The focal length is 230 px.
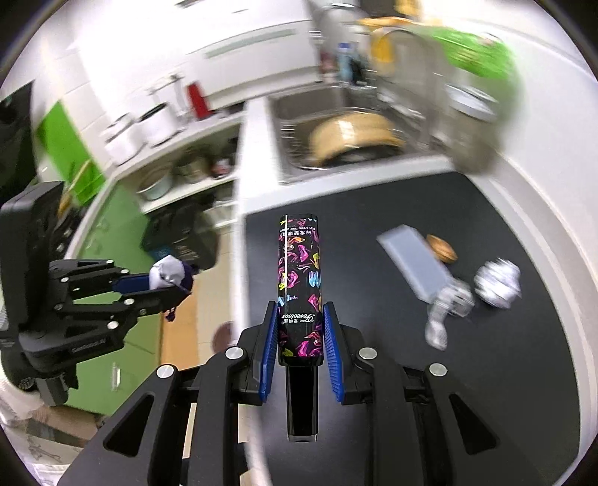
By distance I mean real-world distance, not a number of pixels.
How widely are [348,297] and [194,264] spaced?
1.349m

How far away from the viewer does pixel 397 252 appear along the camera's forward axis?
0.283 metres

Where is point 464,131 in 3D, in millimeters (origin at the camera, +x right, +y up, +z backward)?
(295, 222, -290)

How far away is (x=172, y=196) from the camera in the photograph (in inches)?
51.28

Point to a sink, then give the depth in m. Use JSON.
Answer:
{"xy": [299, 132], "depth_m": 0.580}

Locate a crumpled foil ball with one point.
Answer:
(498, 282)

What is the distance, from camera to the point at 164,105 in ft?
2.968

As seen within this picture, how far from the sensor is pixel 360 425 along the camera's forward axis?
0.181 m

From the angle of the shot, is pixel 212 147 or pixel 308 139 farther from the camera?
pixel 212 147

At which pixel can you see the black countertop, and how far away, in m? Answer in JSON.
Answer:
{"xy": [467, 374], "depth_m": 0.180}

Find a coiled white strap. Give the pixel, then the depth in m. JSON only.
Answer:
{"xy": [444, 306], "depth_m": 0.228}

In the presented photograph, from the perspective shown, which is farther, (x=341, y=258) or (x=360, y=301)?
(x=341, y=258)

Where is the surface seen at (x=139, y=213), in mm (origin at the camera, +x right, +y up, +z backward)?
(-1064, 266, -1220)

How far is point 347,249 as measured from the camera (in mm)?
310

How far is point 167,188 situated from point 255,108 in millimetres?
907

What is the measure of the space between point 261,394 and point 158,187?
5.193ft

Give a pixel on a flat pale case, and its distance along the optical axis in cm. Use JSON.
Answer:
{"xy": [415, 265], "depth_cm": 26.6}

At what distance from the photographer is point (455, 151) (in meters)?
0.336

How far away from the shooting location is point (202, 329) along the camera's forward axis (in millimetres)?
1185

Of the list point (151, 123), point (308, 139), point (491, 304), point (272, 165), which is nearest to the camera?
point (491, 304)

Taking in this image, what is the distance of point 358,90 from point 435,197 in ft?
1.465

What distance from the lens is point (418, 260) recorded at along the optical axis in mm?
268
